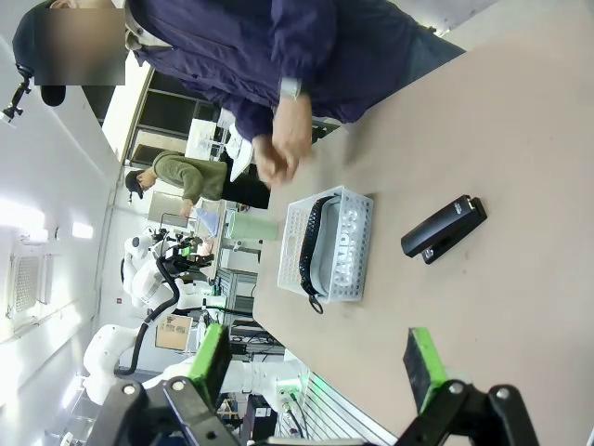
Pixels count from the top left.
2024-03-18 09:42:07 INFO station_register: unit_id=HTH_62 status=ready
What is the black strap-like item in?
A white plastic basket.
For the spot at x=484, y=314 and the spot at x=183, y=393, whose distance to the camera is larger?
spot at x=484, y=314
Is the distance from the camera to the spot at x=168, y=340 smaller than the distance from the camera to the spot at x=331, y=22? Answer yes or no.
no
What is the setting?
It looks like a robotics lab or workshop with a plain, light-coloured table.
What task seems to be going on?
A robot gripper seems to be getting ready to handle items on a table while a person stands by.
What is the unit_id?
HTH_62
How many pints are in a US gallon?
There are 8 pints in a US gallon.
